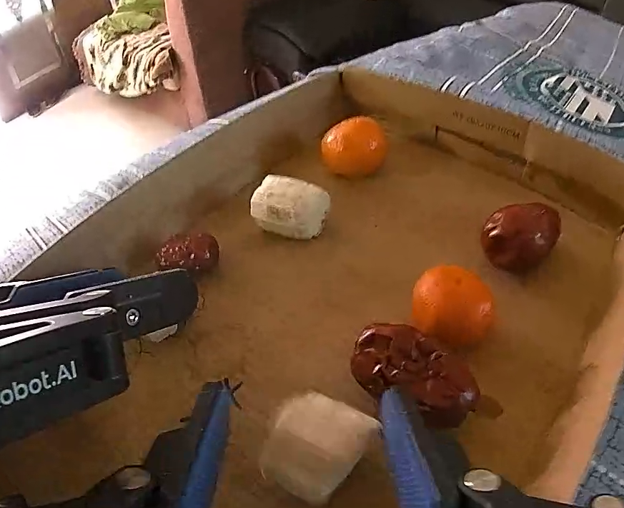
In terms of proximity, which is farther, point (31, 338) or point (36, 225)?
point (36, 225)

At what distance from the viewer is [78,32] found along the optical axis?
251.4 centimetres

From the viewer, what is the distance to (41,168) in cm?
182.3

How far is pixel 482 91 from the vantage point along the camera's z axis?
0.31 meters

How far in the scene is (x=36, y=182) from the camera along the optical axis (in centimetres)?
173.9

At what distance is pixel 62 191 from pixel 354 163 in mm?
1802

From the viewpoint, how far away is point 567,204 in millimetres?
208

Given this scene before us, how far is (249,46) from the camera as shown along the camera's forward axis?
54.49 inches

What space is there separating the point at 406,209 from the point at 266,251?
73mm

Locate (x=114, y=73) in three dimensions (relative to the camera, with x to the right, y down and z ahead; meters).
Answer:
(-0.972, -0.911, 1.895)

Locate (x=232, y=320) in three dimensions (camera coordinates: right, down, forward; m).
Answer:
(-0.033, 0.027, 0.177)

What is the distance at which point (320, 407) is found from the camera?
0.12m

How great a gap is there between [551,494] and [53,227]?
27.4cm

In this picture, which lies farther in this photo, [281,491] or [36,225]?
[36,225]

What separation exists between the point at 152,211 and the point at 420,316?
137mm

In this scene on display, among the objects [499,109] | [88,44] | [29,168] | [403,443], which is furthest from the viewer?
[88,44]

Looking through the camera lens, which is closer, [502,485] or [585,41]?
[502,485]

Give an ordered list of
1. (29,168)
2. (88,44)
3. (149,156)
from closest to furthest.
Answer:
(149,156), (29,168), (88,44)

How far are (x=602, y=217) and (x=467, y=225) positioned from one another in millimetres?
79

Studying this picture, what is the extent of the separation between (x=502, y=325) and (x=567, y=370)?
0.03 m

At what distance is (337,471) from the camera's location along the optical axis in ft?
0.36

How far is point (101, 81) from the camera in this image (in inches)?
82.46

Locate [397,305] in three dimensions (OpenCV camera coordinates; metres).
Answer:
(0.035, 0.021, 0.175)
